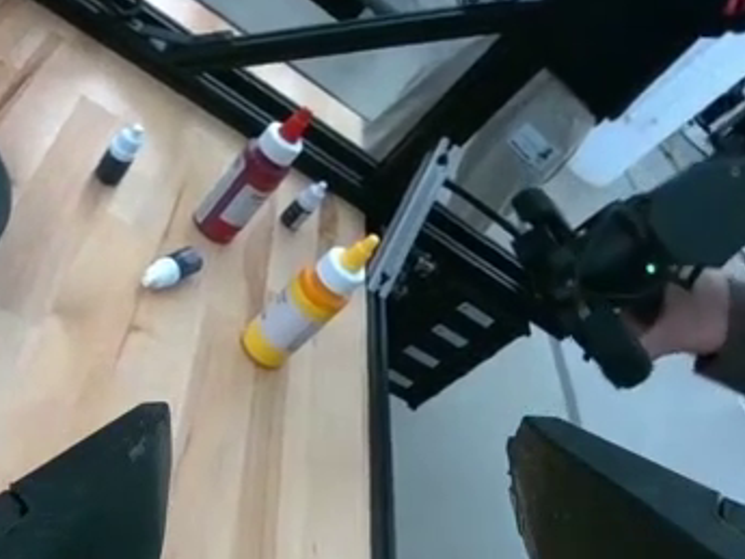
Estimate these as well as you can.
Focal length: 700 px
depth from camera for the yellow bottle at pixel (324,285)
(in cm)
approx. 42.1 cm

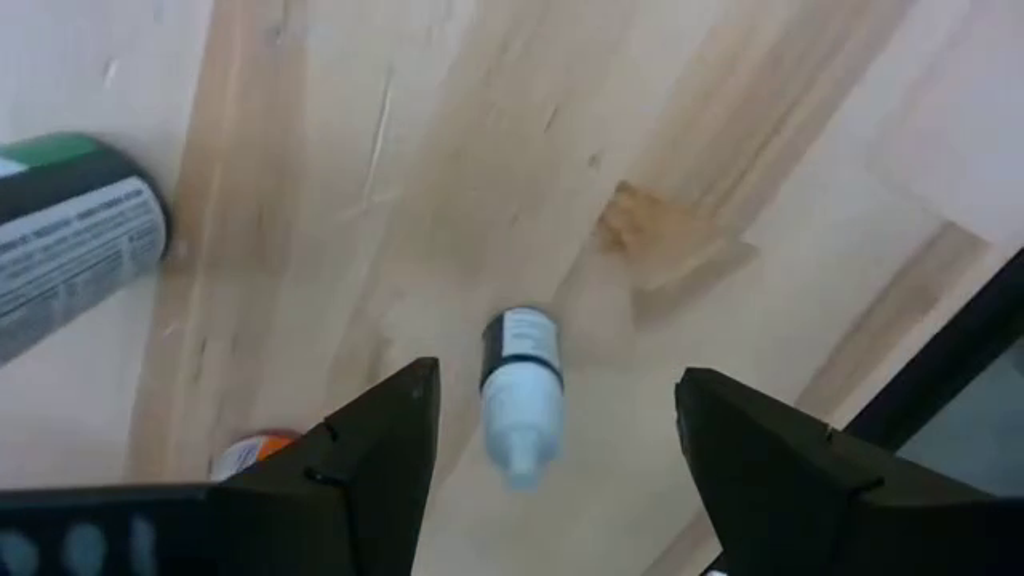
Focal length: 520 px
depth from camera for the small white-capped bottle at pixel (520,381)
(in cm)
approx. 10.8 cm

